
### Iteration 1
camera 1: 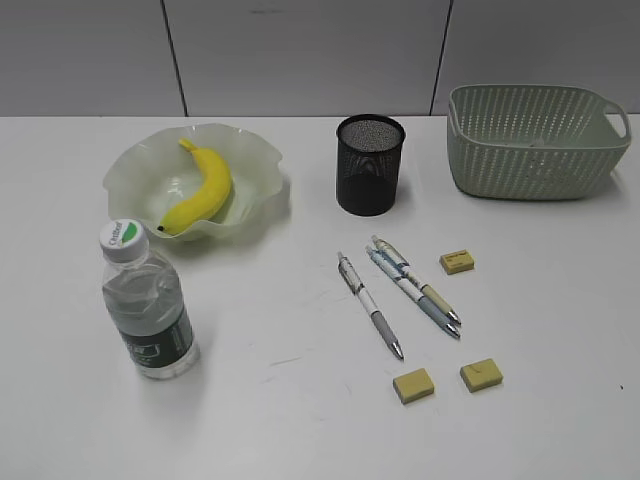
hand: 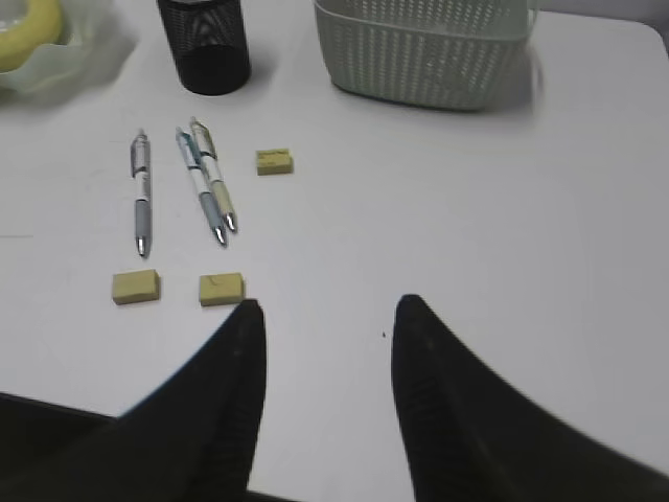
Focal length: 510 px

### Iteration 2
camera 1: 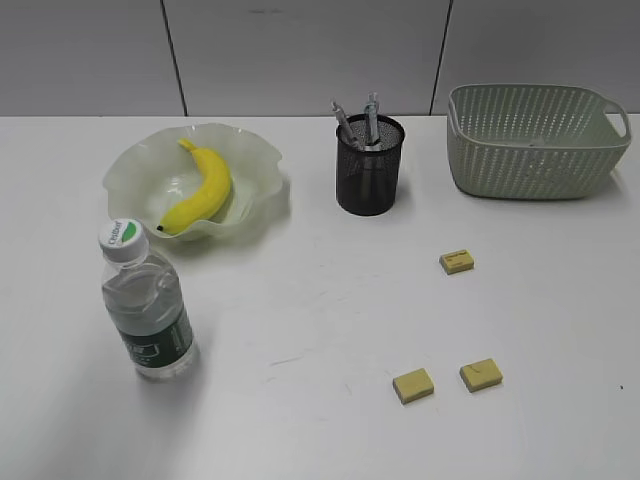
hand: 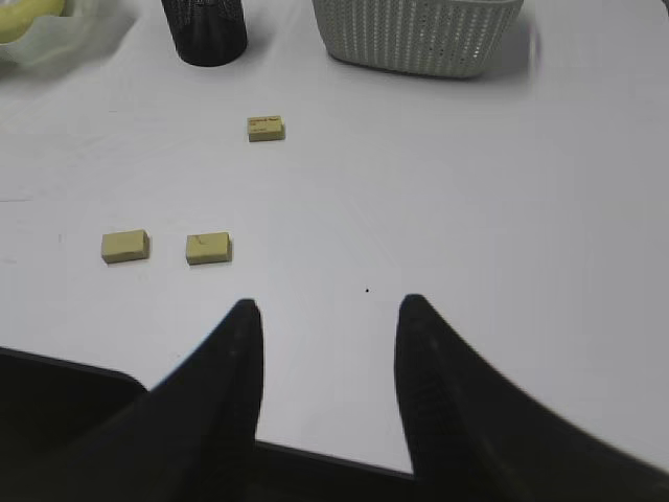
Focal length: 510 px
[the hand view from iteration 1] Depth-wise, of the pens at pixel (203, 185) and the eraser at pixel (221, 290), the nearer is the eraser.
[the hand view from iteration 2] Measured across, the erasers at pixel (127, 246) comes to 2 cm.
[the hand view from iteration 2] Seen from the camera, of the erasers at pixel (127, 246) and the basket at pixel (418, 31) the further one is the basket.
